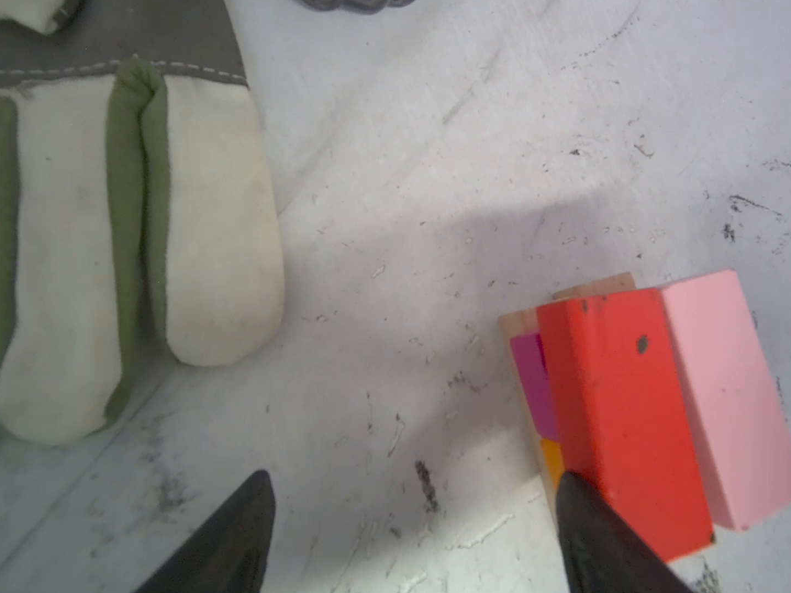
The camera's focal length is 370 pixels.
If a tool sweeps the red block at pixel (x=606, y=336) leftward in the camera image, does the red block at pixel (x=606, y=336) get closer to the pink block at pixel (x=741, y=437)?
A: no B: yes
A

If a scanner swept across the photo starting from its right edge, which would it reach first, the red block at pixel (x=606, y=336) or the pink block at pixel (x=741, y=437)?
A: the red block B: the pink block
B

